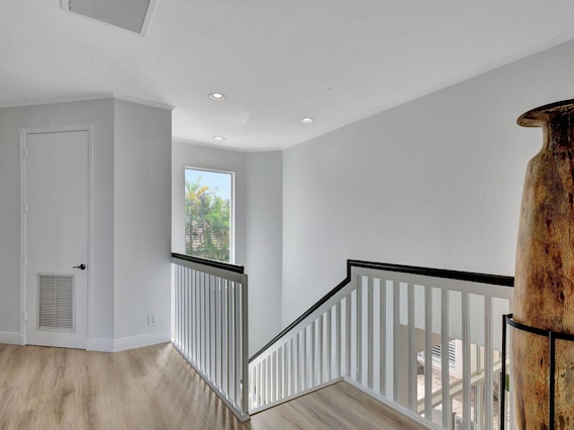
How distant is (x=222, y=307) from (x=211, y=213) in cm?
327

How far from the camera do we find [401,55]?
2491 millimetres

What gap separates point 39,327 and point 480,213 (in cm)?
420

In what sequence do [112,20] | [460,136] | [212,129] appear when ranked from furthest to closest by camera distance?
[212,129], [460,136], [112,20]

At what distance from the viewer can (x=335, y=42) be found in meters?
2.31

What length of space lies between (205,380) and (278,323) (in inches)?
121

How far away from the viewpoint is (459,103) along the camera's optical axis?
298 cm

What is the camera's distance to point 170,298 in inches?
136

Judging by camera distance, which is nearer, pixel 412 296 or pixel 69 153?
pixel 412 296

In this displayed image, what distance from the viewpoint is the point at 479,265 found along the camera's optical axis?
9.15 feet

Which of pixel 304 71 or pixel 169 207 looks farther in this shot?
pixel 169 207

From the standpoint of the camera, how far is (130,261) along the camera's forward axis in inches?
126

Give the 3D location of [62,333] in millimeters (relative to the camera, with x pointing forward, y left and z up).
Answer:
(3150, 2187, -1154)

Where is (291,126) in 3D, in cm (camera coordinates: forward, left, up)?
(434, -6, 116)

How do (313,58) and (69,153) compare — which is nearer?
(313,58)

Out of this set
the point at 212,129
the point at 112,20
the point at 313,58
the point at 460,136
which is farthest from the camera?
the point at 212,129

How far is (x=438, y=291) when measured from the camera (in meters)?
3.19

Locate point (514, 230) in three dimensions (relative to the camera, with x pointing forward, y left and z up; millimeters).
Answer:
(2537, -1707, -118)

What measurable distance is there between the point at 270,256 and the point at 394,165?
282 centimetres

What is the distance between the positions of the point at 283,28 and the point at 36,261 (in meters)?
3.15

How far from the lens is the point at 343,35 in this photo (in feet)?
7.32

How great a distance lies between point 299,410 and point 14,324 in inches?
117

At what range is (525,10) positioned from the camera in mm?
1994
